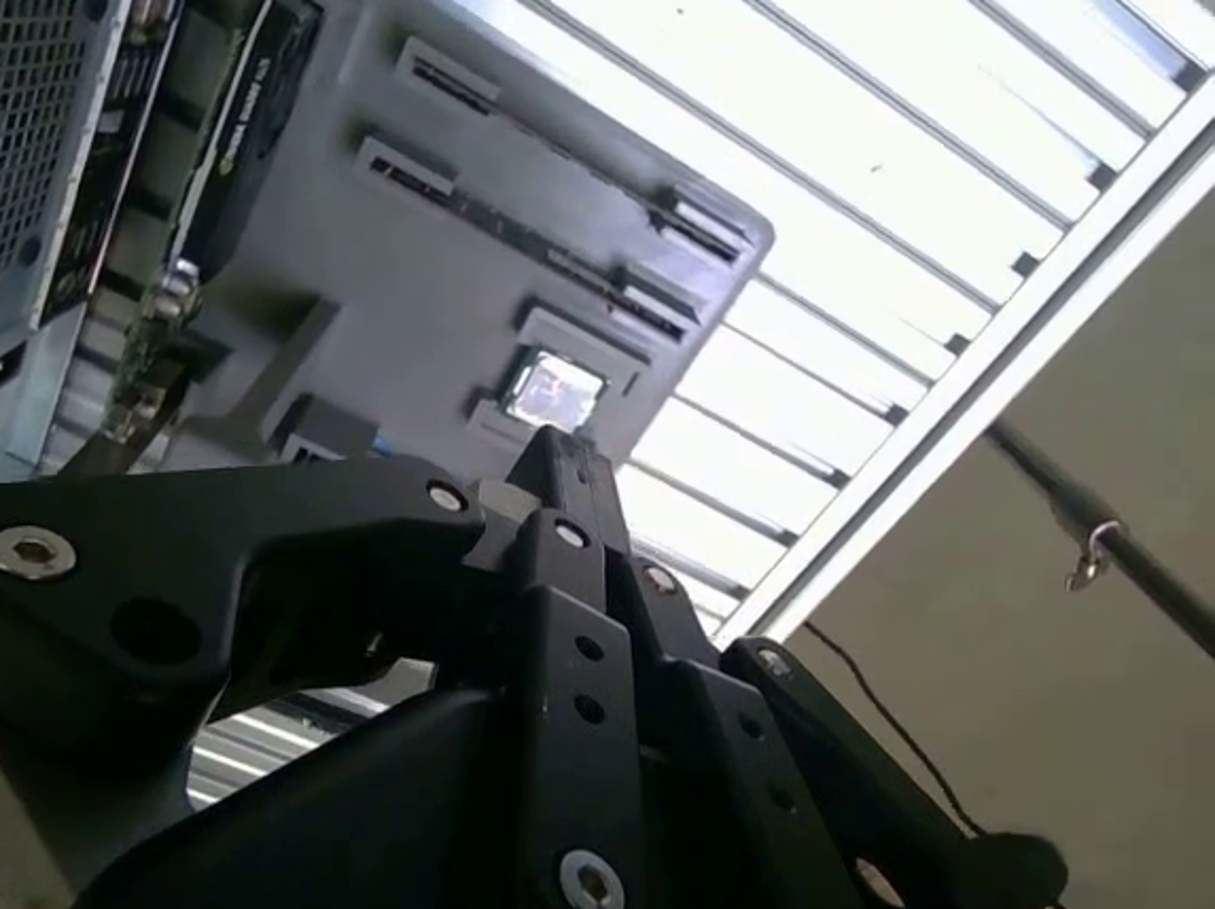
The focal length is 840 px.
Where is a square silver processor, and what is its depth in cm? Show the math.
Pixel: (552, 393)
Endpoints: (516, 376), (590, 413)
Span in the image = √((590 - 516)² + (413 - 376)²) = 83 px
True span ≈ 3.6 cm
Depth = focal length · true span / span in the image = 840 · 3.6 / 83 = 36.4 cm
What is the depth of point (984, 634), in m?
1.46
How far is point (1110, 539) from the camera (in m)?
0.50
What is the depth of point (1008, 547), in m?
1.36
